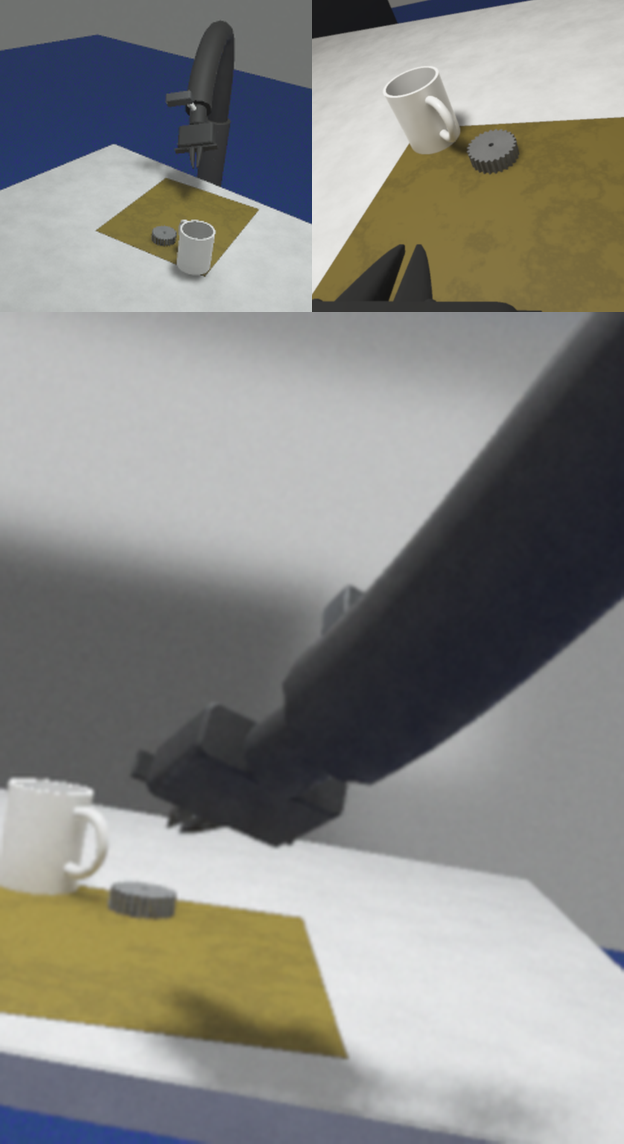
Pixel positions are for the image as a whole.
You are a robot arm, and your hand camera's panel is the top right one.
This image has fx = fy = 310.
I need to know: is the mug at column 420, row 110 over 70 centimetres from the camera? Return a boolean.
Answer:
false
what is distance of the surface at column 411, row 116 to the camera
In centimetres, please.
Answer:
33.7 centimetres
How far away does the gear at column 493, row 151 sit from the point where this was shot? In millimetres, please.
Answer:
313 millimetres
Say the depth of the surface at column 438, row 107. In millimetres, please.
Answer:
311 millimetres
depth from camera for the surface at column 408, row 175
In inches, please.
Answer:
13.9 inches
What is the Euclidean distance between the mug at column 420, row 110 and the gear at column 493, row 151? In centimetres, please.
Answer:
9.1 centimetres
